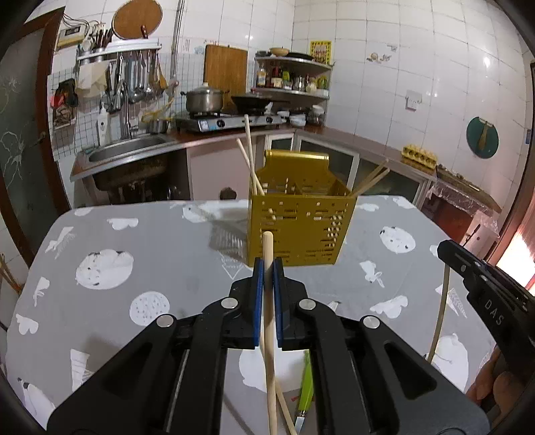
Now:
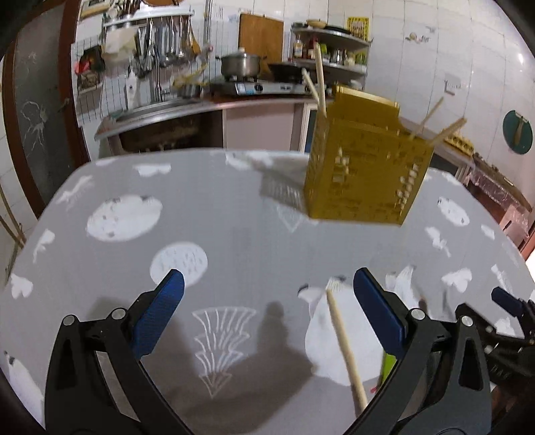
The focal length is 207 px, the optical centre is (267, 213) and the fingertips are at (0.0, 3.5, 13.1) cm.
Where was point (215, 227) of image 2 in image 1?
[174, 278]
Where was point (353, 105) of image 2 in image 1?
[282, 166]
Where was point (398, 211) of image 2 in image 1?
[328, 254]
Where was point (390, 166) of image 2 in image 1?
[312, 221]
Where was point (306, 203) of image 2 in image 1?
[246, 253]
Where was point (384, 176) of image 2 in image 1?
[307, 230]
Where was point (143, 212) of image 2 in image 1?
[119, 265]
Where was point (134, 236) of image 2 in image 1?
[114, 286]
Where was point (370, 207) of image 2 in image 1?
[300, 254]
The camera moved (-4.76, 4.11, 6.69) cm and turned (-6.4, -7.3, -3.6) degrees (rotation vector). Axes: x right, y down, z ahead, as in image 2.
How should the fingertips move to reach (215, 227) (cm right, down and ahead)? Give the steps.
Match in image 1: (174, 278)
Lens distortion: too large to triangulate
Depth ≈ 23.7 cm
Right of the camera ≈ -6.1 cm
Down from the camera ≈ 1.7 cm
Offset = (right, down, depth) − fingertips = (-6.1, 1.7, 23.7) − (0.0, 3.5, 13.1) = (-6.1, -1.8, 10.6) cm
Between the fingers? no
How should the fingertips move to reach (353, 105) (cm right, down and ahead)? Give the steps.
Match in image 1: (282, 166)
Lens distortion: too large to triangulate
Depth ≈ 23.6 cm
Right of the camera ≈ 11.6 cm
Down from the camera ≈ -14.6 cm
Offset = (right, down, depth) − fingertips = (11.6, -14.6, 23.6) − (0.0, 3.5, 13.1) = (11.6, -18.1, 10.5) cm
Between the fingers? no
